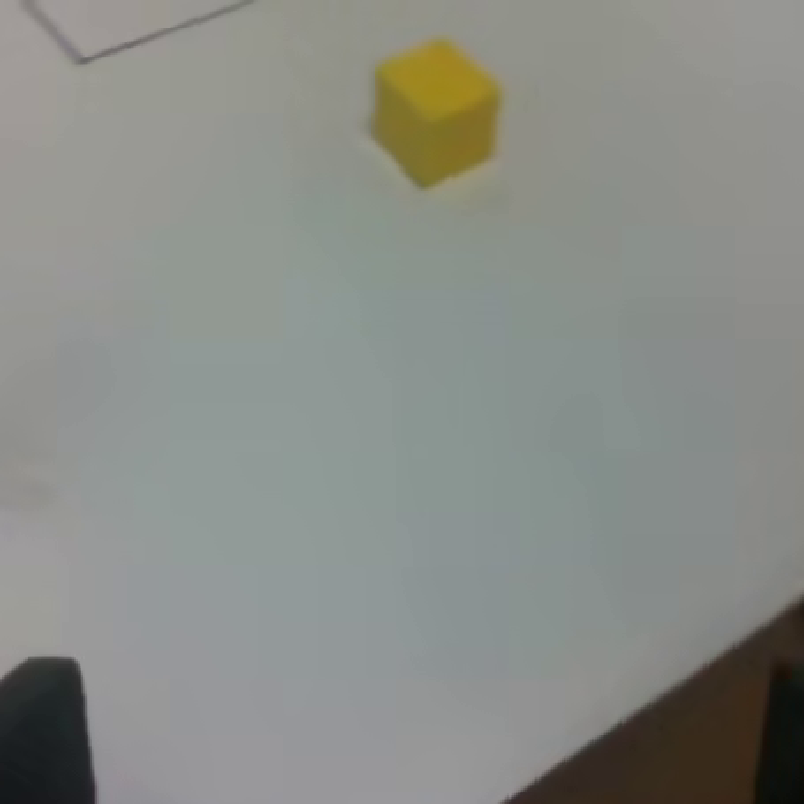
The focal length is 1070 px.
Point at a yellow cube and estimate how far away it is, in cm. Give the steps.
Position in the image: (435, 110)
Edge pixels: (408, 49), (462, 172)
Size in the image = sqrt((462 - 408)^2 + (172 - 49)^2) = 134 px
Actual size ≈ 5.6 cm
Depth = focal length * actual size / size in the image = 1070 * 5.6 / 134 = 44.7 cm
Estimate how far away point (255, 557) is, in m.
0.361
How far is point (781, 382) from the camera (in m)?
0.414
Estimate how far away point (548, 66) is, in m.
0.502
